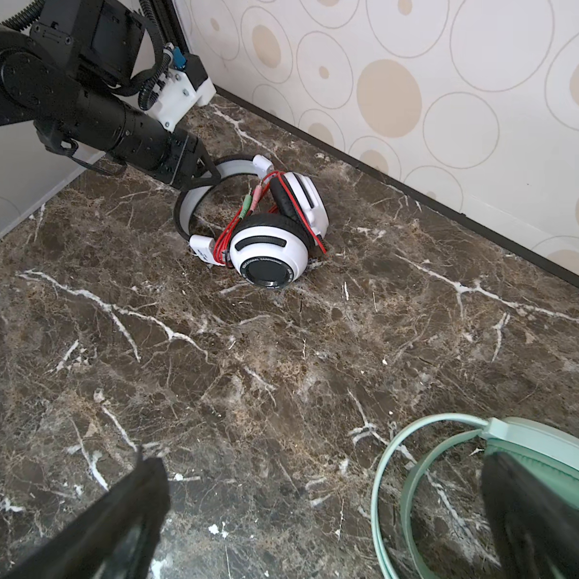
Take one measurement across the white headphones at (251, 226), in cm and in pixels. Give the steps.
Actual size ≈ 12.8 cm
Opposite edges: (233, 266), (277, 171)
Apparent size = sqrt((277 - 233)^2 + (266 - 171)^2) = 105 px
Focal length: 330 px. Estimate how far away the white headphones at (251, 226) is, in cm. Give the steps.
Depth = focal length * actual size / apparent size = 330 * 12.8 / 105 = 40.2 cm
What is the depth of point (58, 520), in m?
0.34
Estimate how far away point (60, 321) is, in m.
0.43
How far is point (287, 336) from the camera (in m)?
0.42
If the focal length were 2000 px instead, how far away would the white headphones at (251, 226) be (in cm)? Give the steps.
Depth = focal length * actual size / apparent size = 2000 * 12.8 / 105 = 243.8 cm
